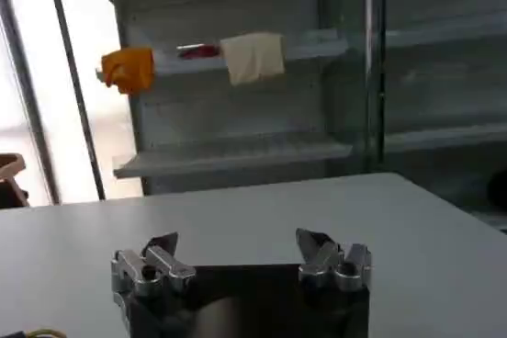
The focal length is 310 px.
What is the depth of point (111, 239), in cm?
45.0
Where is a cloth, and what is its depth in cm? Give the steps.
Location: (253, 50)
Edges: (226, 62), (281, 51)
Apparent size = sqrt((281 - 226)^2 + (62 - 51)^2) = 56 px
Actual size ≈ 19.3 cm
Depth = focal length * actual size / apparent size = 310 * 19.3 / 56 = 106.8 cm
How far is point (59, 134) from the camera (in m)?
1.792
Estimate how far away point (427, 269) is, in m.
0.303
